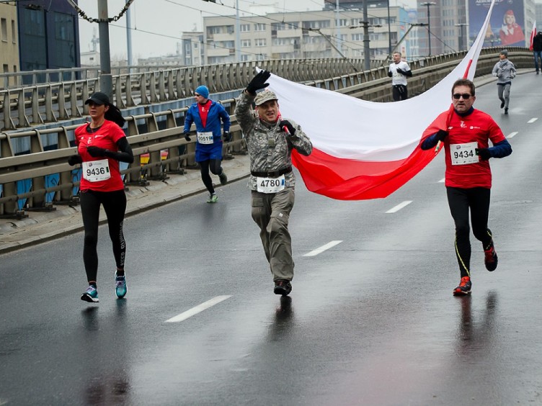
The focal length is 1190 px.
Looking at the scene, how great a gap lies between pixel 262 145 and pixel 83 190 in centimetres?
171

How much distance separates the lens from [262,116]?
35.5ft

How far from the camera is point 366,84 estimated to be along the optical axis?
138 ft

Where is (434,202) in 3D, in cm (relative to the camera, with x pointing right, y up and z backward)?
(258, 1, -1872)

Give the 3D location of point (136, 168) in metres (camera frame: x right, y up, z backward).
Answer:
(-2.47, 0.64, -21.78)

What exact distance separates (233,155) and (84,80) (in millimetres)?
18862

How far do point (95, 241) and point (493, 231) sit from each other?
5.95 meters

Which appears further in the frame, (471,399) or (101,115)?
(101,115)

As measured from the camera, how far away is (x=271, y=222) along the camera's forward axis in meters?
10.7

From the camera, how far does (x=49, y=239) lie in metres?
16.1

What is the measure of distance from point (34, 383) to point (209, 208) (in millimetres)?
11834

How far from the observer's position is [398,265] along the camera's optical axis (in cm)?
1249

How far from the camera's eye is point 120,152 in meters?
11.0

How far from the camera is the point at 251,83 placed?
10704 mm

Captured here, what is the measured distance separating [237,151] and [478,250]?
14.8 metres

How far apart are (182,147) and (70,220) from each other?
1350cm

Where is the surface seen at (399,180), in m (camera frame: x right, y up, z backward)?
(1.35, 0.24, -12.45)

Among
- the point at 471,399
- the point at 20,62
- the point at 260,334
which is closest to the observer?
the point at 471,399

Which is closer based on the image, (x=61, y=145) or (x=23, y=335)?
(x=23, y=335)

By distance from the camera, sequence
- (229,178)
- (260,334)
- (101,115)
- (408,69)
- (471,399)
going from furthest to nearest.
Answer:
(408,69) > (229,178) > (101,115) > (260,334) > (471,399)

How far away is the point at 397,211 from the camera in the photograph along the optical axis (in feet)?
58.5

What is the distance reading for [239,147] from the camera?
2783 centimetres
